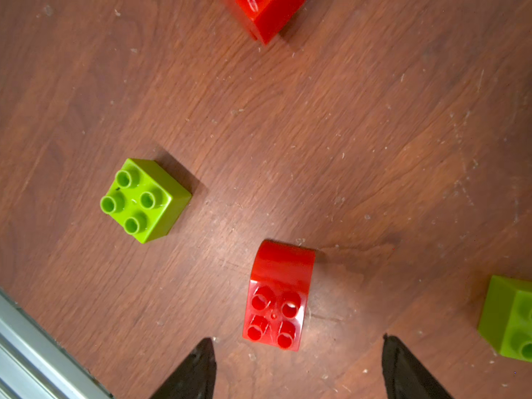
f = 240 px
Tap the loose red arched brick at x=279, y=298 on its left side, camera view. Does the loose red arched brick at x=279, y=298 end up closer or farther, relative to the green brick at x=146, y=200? farther
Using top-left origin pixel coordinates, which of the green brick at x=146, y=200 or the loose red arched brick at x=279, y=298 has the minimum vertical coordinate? the green brick
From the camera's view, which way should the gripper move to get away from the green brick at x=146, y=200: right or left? right
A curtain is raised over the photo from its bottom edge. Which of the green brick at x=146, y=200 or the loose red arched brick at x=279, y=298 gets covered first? the loose red arched brick
